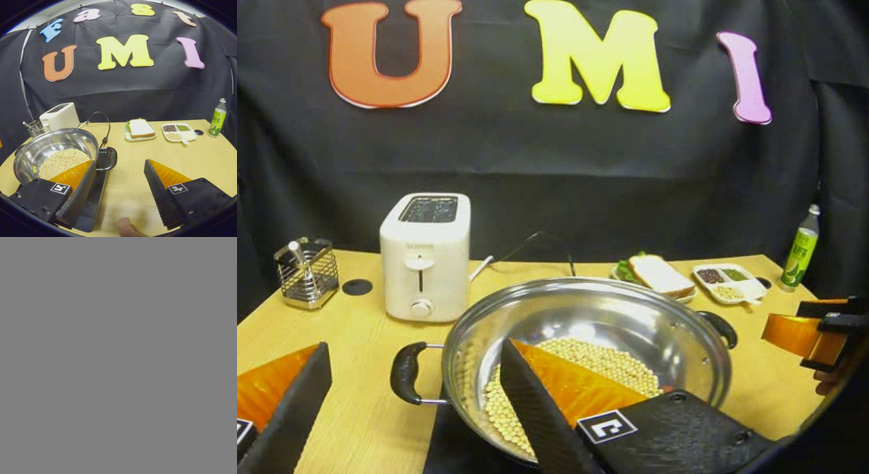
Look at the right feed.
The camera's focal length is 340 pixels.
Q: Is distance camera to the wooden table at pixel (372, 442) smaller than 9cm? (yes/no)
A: No.
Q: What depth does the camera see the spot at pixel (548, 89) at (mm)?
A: 674
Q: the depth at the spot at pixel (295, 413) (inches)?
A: 2.8
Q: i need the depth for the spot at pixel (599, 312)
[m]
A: 0.389
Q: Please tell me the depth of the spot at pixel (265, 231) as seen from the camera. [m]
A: 0.569
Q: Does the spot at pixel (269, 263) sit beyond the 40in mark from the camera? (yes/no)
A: No.
